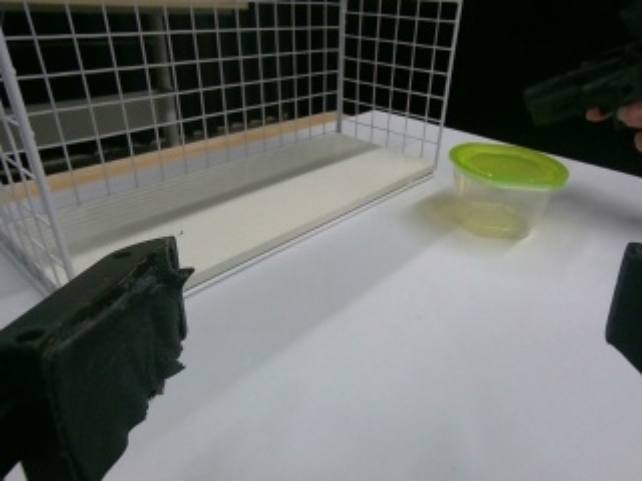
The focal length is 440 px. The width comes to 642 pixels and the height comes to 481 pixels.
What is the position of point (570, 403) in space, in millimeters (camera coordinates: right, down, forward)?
(137, 90, 228)

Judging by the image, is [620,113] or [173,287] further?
[620,113]

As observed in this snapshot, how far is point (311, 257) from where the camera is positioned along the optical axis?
35.3 centimetres

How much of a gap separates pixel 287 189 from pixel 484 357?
0.810 ft

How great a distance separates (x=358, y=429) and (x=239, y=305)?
0.398ft

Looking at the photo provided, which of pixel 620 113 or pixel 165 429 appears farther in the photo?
pixel 620 113

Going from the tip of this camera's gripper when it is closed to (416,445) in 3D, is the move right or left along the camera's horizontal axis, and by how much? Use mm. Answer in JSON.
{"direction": "right", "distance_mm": 28}

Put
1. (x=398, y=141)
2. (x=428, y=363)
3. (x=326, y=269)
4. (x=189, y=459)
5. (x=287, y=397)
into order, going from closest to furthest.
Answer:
(x=189, y=459) → (x=287, y=397) → (x=428, y=363) → (x=326, y=269) → (x=398, y=141)

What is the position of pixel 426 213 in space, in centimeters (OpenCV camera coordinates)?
(10.5, -2.7, 42.8)

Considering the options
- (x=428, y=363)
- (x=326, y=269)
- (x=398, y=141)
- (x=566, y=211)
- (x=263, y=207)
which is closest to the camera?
(x=428, y=363)

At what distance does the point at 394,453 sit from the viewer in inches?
8.01

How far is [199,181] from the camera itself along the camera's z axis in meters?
0.44

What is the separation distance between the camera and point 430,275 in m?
0.33

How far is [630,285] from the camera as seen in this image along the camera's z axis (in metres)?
0.08

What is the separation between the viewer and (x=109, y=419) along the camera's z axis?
0.07 metres

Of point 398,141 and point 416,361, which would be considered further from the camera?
point 398,141

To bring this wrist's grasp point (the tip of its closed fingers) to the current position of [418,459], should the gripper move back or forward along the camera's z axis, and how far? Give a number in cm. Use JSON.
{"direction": "forward", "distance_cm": 8.8}

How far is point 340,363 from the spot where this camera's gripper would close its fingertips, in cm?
15.5

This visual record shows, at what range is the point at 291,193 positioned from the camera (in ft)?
1.39

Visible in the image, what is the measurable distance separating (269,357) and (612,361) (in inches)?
8.30

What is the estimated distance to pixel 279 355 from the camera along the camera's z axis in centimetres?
25.8

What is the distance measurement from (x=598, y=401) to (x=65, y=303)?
0.26m

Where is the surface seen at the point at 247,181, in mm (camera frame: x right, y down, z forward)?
(-72, -59, 444)

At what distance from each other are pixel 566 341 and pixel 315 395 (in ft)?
0.55

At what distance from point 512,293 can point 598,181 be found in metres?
0.31

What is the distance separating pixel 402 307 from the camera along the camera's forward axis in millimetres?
299

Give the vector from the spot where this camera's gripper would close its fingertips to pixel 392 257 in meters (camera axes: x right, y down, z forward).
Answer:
(0.040, 0.006, 0.243)
